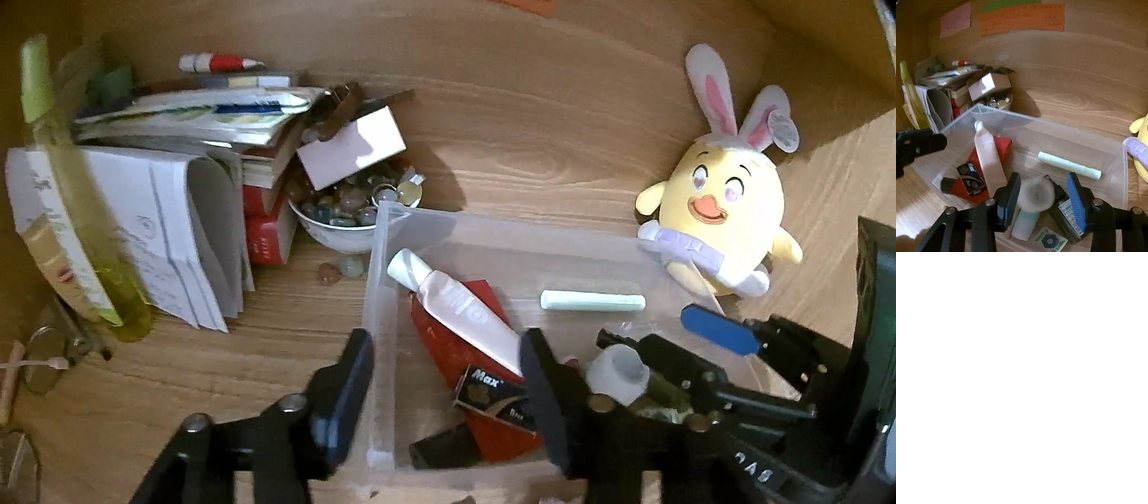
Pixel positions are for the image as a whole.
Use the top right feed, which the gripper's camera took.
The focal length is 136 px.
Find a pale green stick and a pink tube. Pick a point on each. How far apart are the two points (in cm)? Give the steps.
Pale green stick: at (1068, 165), depth ≈ 21.1 cm
Pink tube: at (989, 155), depth ≈ 18.8 cm
Gap across the image ≈ 12.0 cm
Depth gap = 21.1 - 18.8 = 2.3 cm
Total distance = sqrt(gap across the image^2 + depth gap^2) = sqrt(12.0^2 + 2.3^2) = 12.2 cm
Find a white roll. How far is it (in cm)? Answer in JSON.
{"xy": [1037, 196], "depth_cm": 14.6}
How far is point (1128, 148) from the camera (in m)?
0.19
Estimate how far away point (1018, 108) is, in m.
0.34
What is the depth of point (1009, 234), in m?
0.14
